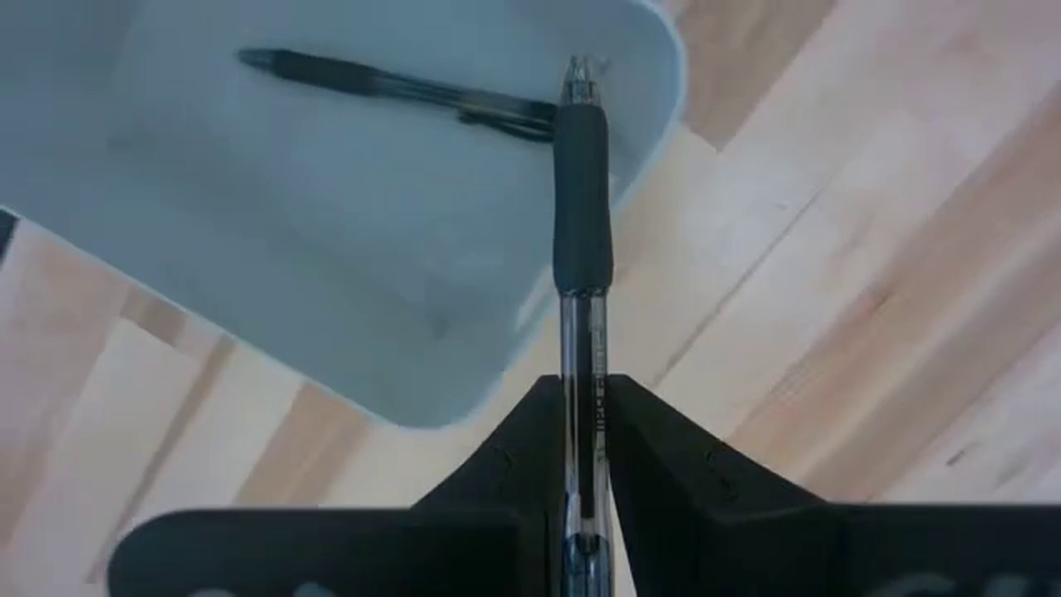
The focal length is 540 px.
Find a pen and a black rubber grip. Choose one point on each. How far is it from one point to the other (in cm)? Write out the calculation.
Pen: pixel (521, 116), depth ≈ 20.8 cm
Black rubber grip: pixel (584, 262), depth ≈ 9.9 cm
Offset in the image plane ≈ 6.6 cm
Depth offset = 20.8 − 9.9 = 10.9 cm
Distance = √(offset in the image plane² + depth offset²) = √(6.6² + 10.9²) = 12.7 cm
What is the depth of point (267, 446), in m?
0.259
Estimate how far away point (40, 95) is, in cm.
18.2
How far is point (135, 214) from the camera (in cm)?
17.4
